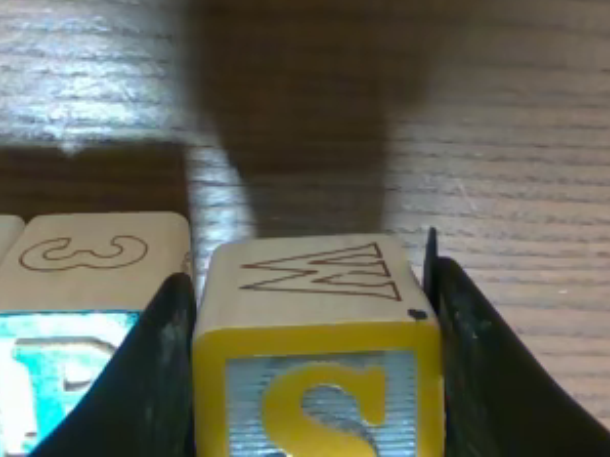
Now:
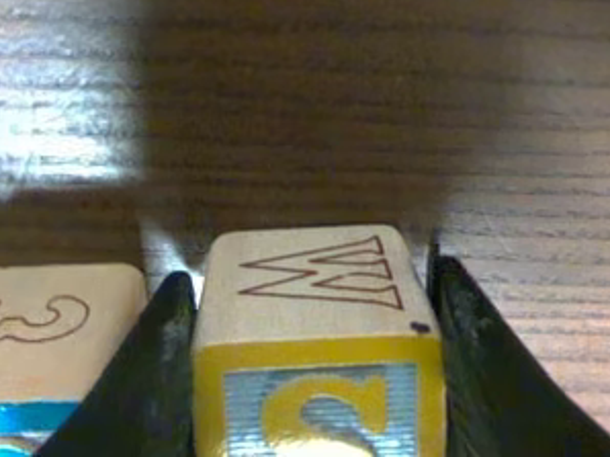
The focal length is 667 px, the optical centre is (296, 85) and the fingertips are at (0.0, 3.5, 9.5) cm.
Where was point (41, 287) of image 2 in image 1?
[104, 229]
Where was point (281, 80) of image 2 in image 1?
[286, 60]
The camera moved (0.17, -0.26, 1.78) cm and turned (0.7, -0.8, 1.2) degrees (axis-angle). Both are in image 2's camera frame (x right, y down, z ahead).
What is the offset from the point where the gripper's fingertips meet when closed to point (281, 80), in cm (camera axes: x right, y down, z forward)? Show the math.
Match in image 1: (286, 60)
Lens distortion: small, but the shift is too small to rely on once the turn is undone
Depth ≈ 9.8 cm
Right of the camera = (x - centre x) × depth / focal length = (281 - 296) × 9.8 / 667 = -0.2 cm
Down from the camera = (y - centre y) × depth / focal length = (80 - 85) × 9.8 / 667 = -0.1 cm
From the fingertips = (right, down, depth) - fingertips = (-0.2, -0.1, 9.8) - (0.0, 3.5, 9.5) = (-0.2, -3.6, 0.3) cm
Would closing now pinch that exact spot? no
